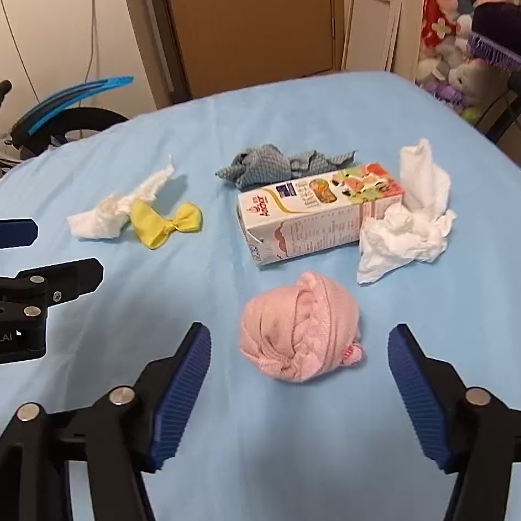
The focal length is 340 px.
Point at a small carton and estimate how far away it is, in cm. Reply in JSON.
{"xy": [300, 216], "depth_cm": 23.5}
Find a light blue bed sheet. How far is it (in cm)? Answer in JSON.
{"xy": [294, 496], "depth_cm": 15.5}
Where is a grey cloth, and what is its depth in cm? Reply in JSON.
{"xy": [254, 167], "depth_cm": 29.7}
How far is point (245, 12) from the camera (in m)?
1.223
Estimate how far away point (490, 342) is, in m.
0.205
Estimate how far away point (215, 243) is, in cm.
27.7
